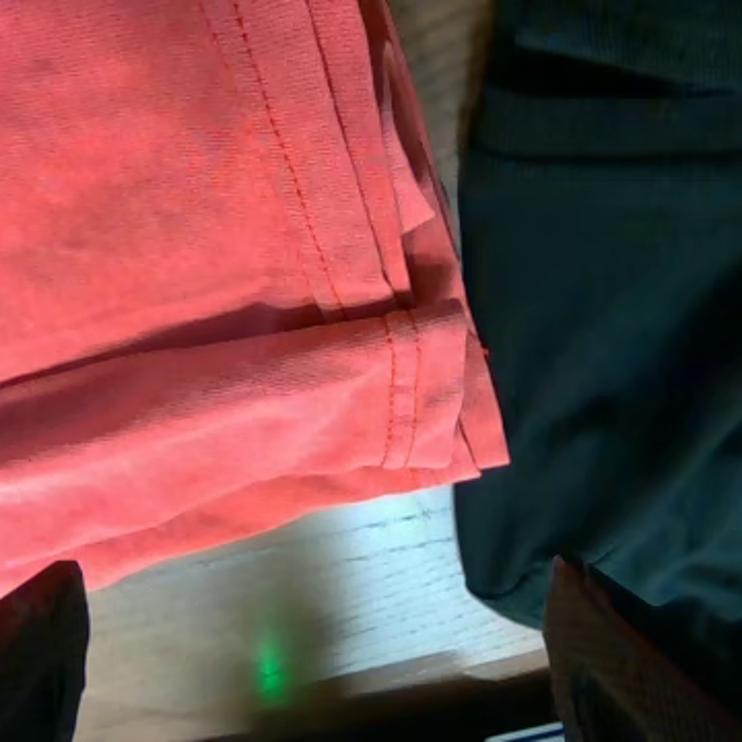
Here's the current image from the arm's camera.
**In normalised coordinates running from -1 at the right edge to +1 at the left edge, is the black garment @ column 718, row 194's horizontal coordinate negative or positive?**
negative

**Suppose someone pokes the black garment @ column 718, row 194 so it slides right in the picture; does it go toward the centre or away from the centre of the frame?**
away from the centre

